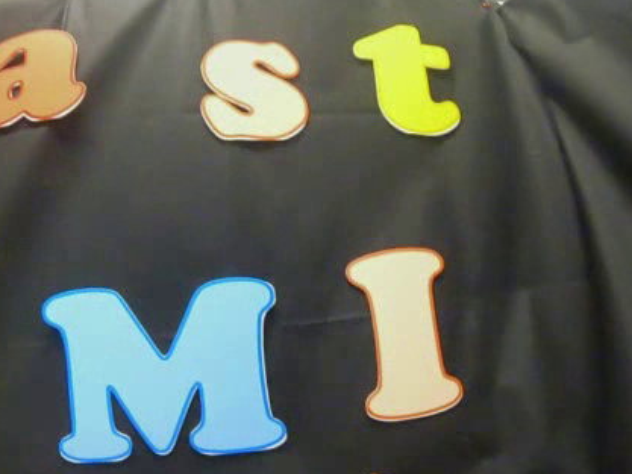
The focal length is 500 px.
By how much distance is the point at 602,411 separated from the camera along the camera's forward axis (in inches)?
26.68

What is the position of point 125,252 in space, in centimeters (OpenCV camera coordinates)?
(-27.7, 2.2, 67.2)

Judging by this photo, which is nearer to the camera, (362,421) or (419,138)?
(362,421)

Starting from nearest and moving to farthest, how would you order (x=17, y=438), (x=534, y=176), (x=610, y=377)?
(x=17, y=438) → (x=610, y=377) → (x=534, y=176)

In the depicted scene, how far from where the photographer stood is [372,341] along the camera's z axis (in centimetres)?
72.3

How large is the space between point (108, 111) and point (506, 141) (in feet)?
2.356

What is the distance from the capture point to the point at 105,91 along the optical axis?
2.406 feet

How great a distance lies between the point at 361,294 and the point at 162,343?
30.9cm

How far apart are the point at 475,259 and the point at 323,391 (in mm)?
353

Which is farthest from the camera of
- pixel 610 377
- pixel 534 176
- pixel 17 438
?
pixel 534 176

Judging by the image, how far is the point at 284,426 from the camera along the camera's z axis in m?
0.657

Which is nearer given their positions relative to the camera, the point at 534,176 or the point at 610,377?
the point at 610,377

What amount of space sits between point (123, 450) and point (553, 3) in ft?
4.006

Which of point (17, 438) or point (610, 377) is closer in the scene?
point (17, 438)

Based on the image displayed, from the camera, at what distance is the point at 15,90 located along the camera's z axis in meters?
0.691

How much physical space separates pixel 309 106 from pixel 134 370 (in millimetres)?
564

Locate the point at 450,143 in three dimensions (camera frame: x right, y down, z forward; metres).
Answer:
(0.252, -0.197, 0.861)

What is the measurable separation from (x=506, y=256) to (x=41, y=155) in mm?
793

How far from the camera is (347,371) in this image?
702 mm

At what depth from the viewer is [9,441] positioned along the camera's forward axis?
0.550 m

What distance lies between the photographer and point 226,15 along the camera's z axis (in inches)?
33.42

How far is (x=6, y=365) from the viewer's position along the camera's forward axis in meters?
0.581

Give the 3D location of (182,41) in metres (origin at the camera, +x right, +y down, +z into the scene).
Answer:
(-0.225, -0.413, 0.803)
